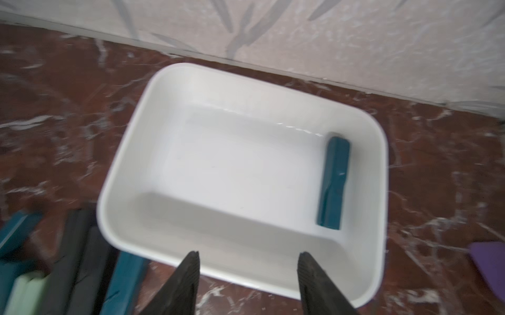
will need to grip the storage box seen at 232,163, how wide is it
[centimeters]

25.4cm or so.

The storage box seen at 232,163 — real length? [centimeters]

My estimate is 35.9cm.

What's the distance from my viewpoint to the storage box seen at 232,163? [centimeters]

Somewhere near 30.5cm.

